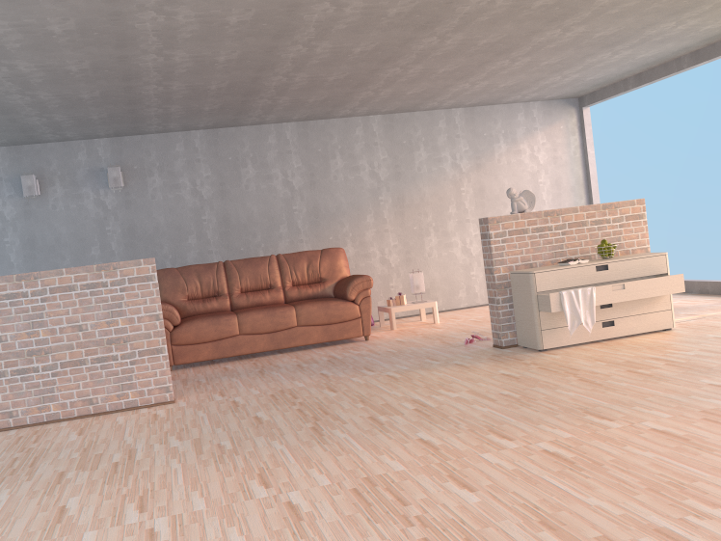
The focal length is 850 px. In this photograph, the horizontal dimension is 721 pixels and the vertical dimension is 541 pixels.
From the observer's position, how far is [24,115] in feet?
25.4

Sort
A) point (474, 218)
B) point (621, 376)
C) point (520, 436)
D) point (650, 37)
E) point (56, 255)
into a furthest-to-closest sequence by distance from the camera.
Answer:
point (474, 218)
point (56, 255)
point (650, 37)
point (621, 376)
point (520, 436)

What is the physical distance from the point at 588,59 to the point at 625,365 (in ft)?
13.0

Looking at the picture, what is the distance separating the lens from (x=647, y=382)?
4785 millimetres

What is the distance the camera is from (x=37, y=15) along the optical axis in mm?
4892

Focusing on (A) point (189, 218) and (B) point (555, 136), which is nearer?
(A) point (189, 218)

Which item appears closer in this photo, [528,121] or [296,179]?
[296,179]

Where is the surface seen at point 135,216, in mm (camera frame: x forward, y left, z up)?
(9676, 2516, 603)

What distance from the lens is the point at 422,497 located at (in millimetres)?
3233

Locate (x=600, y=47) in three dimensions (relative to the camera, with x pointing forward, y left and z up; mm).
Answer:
(7741, -2192, 2029)

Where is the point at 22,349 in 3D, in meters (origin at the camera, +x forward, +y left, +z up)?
(5.97, 2.32, -0.55)

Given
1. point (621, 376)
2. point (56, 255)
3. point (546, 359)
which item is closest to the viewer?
point (621, 376)

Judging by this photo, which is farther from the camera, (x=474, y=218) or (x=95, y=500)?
(x=474, y=218)

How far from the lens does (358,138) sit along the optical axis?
403 inches

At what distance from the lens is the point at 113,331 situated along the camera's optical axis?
610 cm

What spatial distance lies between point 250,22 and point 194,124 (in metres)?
4.02

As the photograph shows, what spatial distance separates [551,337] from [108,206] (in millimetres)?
5460

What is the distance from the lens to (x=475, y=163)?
10.6 meters

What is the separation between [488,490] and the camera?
3.21m

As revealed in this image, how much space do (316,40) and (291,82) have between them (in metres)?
1.49

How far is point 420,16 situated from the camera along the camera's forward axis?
589cm

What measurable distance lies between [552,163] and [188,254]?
467 cm

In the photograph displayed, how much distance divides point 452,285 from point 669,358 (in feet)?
17.0
